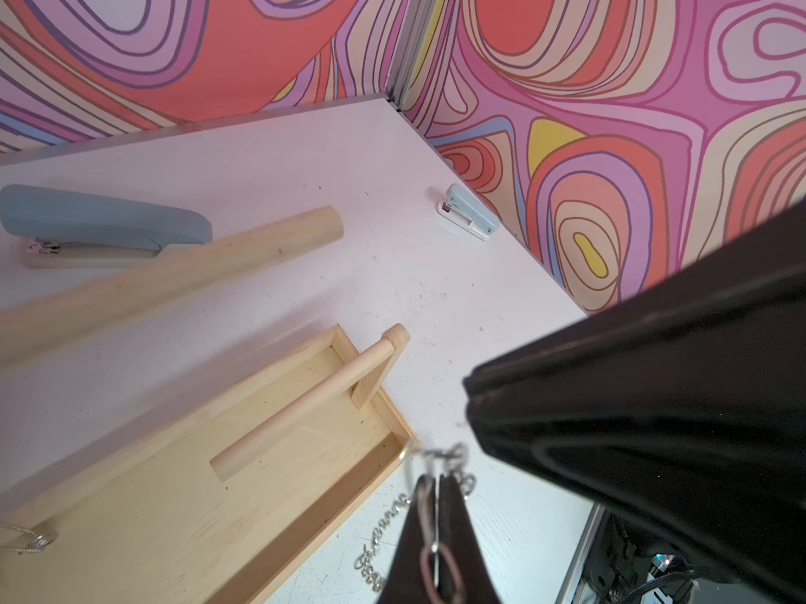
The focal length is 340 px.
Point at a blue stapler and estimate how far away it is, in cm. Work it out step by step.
Location: (79, 231)
Edge pixels: (98, 266), (107, 197)
Apparent size = √((107 − 98)² + (266 − 197)²) = 70 px
Actual size ≈ 6.9 cm
Depth = focal length × actual size / apparent size = 340 × 6.9 / 70 = 33.5 cm
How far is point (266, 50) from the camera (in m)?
0.512
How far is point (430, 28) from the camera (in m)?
0.655
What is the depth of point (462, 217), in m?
0.598
